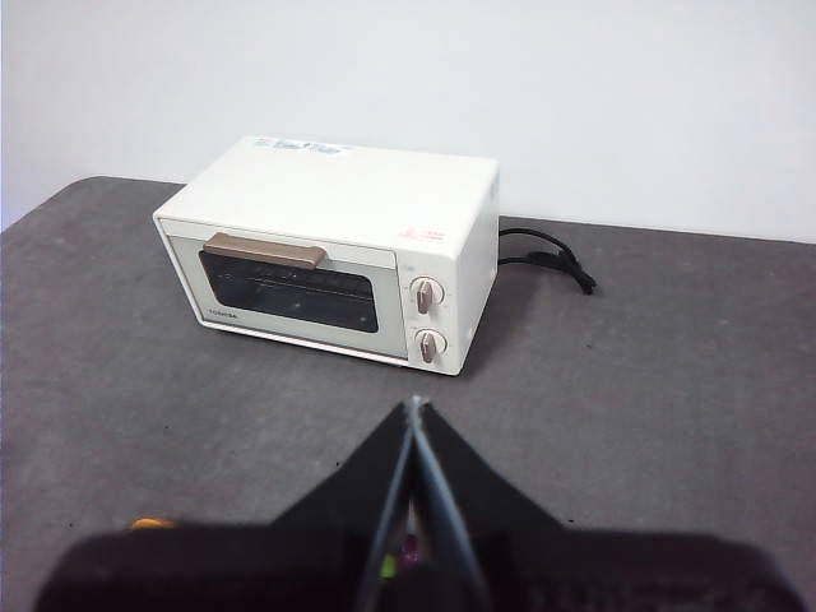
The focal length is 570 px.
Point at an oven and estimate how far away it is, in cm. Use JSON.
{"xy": [334, 249], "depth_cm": 60.1}
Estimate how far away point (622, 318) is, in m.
0.77
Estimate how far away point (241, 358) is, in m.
0.75
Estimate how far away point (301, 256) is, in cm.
59.7
